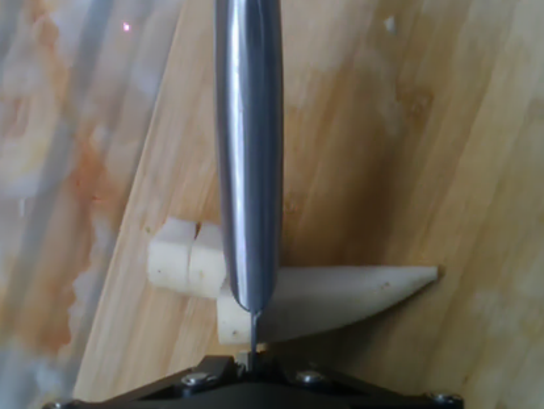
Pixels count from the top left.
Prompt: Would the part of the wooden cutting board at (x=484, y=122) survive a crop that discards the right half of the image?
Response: no

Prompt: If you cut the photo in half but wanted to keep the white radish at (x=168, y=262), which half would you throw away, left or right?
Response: right

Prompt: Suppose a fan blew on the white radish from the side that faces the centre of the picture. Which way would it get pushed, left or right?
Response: left

